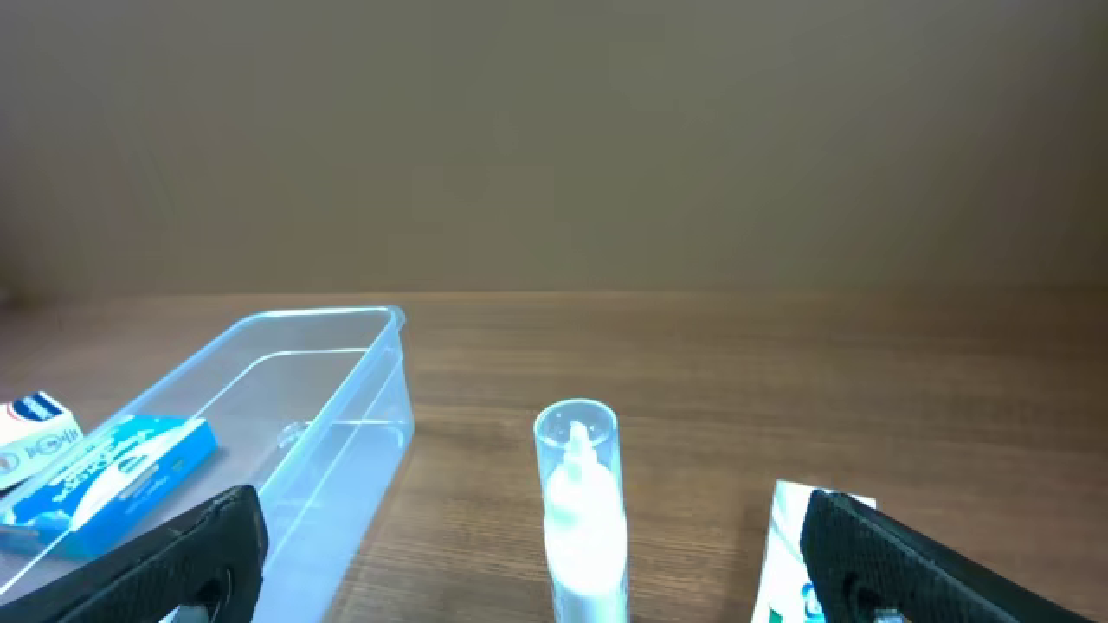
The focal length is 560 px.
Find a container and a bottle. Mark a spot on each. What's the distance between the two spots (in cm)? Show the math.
Container: at (295, 386), depth ≈ 43.0 cm
Bottle: at (575, 423), depth ≈ 19.5 cm
Offset across the image ≈ 20.5 cm
Depth offset = 43.0 - 19.5 = 23.5 cm
Distance = √(offset across the image² + depth offset²) = √(20.5² + 23.5²) = 31.2 cm
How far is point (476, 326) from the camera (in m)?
0.580
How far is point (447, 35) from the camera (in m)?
0.531
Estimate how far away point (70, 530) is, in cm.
33.4
